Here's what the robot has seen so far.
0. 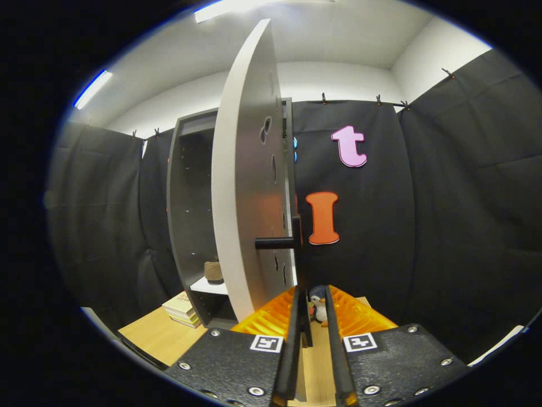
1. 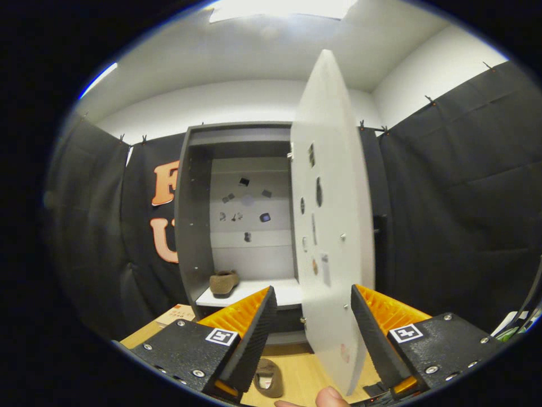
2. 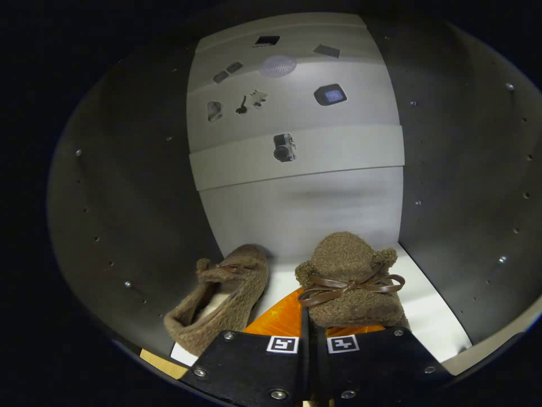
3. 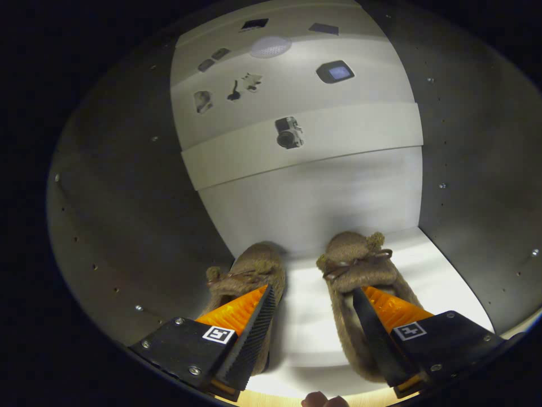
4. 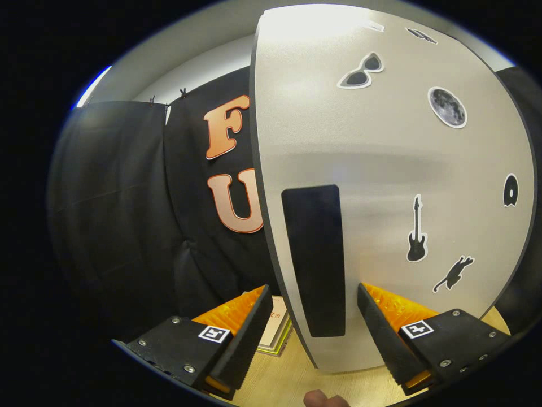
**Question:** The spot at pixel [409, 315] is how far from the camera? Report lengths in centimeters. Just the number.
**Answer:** 6.8

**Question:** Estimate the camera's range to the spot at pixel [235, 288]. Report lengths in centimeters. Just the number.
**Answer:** 80.5

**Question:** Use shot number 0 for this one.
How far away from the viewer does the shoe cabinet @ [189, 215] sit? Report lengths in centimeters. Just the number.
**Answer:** 53.8

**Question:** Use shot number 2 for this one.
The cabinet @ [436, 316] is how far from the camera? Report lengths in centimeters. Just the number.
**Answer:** 9.9

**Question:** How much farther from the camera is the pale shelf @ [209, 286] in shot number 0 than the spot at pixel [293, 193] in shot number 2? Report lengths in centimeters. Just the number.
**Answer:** 19.4

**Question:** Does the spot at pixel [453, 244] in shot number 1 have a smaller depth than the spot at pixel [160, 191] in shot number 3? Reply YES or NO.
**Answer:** NO

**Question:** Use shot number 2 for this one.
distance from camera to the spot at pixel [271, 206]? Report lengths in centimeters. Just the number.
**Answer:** 28.0

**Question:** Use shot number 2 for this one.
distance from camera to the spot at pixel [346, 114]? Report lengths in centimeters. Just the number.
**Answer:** 21.0

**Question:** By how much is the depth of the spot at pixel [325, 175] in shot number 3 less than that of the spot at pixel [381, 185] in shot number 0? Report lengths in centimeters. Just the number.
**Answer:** 61.0

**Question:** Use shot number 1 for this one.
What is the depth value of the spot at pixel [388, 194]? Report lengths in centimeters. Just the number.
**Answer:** 96.9

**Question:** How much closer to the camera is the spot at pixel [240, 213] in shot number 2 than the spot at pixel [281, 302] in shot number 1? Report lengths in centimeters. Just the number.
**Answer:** 11.8

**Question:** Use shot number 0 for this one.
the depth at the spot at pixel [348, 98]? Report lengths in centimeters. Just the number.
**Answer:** 100.0

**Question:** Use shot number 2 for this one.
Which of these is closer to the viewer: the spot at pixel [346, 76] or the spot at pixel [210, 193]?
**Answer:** spot at pixel [346, 76]

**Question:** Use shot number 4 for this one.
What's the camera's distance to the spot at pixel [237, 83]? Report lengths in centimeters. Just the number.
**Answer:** 65.1

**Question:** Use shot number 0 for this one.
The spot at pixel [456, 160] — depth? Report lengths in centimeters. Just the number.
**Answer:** 50.7

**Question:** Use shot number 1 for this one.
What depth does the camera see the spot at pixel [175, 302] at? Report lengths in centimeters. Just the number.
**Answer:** 74.7

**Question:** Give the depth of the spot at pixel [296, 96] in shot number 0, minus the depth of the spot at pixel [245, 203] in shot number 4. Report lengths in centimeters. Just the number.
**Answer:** 36.6

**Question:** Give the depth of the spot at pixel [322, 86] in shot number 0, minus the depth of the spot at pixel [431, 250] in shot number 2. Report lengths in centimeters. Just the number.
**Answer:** 88.9

